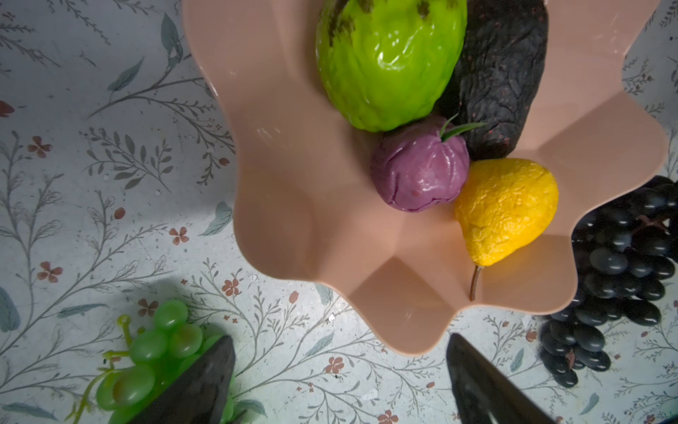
The small purple fruit at column 420, row 164 lies roughly 9.2 centimeters from the fingertips.
To bring the tool in line with the bumpy lime-green fruit at column 389, row 46, nudge it right.
The remaining forward travel before the fingers are even with the salmon-pink fruit bowl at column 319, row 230 is 6.0 centimeters.
Getting the TCP in line with the salmon-pink fruit bowl takes 1.2 centimeters left and 1.4 centimeters up.
The forward offset of the bumpy lime-green fruit at column 389, row 46 from the gripper's fingertips along the gripper's axis is 5.4 centimeters.
For the jaws to point directly at the bumpy lime-green fruit at column 389, row 46, the camera frame direction is up.
